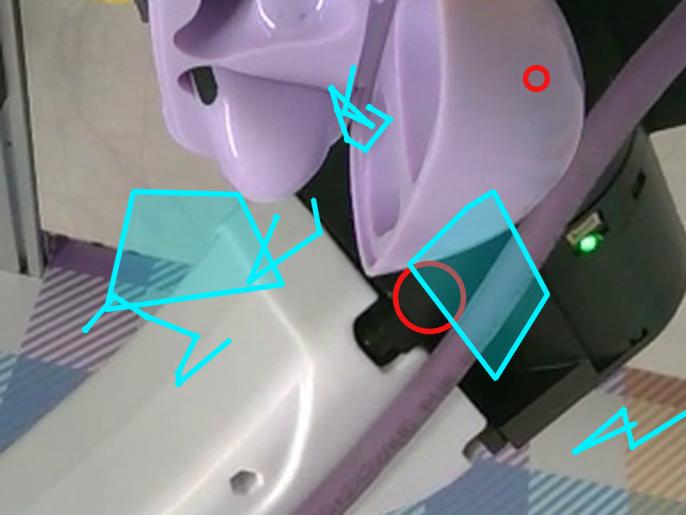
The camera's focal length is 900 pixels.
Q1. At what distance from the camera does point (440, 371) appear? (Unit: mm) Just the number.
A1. 165

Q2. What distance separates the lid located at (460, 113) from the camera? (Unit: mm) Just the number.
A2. 70

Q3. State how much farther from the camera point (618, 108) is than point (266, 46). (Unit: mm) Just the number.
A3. 73

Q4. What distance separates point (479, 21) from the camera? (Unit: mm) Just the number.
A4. 70

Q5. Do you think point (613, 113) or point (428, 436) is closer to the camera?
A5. point (613, 113)

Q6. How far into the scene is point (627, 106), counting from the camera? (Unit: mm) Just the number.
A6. 155

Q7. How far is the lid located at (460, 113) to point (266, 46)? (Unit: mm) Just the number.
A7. 22

